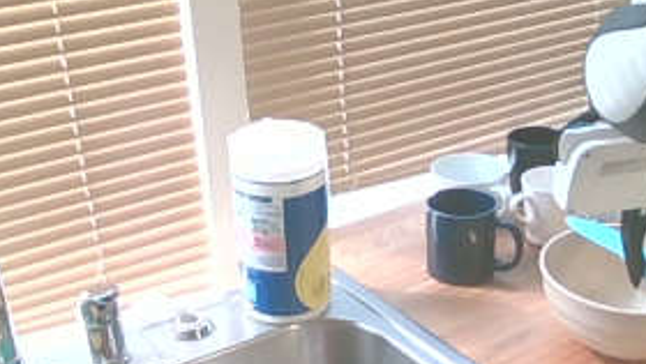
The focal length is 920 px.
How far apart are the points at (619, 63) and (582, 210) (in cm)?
21.7
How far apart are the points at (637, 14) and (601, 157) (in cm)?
19.9
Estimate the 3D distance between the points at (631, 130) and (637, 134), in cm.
0.6
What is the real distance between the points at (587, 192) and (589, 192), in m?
0.002
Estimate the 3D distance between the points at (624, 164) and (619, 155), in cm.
1.3
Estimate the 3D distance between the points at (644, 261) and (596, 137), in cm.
14.9
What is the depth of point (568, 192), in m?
0.802
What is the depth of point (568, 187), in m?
0.799
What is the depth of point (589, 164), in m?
0.790
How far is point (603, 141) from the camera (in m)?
0.782
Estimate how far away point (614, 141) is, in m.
0.782
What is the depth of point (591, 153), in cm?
78.4
